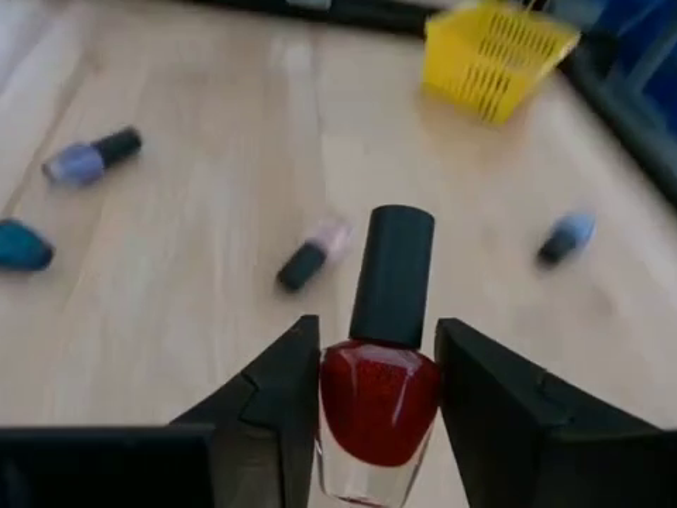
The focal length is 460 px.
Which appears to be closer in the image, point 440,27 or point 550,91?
point 440,27

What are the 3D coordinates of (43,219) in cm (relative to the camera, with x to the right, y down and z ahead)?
(-16.8, -2.0, 25.4)

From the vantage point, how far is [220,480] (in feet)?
0.12

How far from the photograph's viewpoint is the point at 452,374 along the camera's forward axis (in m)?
0.09

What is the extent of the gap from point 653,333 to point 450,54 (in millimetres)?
283

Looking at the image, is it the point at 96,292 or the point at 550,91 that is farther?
the point at 550,91

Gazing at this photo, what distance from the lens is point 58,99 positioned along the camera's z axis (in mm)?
328

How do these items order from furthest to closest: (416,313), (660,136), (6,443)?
(660,136) → (416,313) → (6,443)

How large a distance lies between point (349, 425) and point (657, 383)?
0.838ft

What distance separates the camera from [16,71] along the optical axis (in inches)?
13.47

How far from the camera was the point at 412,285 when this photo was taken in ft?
0.32

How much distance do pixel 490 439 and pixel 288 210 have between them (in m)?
0.24

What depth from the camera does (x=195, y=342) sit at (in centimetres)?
22.2

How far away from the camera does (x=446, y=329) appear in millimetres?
96

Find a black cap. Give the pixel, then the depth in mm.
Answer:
(394, 277), 98 mm

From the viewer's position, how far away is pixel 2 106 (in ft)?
1.02

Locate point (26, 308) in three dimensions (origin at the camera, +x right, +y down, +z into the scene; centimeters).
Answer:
(-15.1, 2.6, 21.6)

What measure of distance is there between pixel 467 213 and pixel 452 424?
0.26m
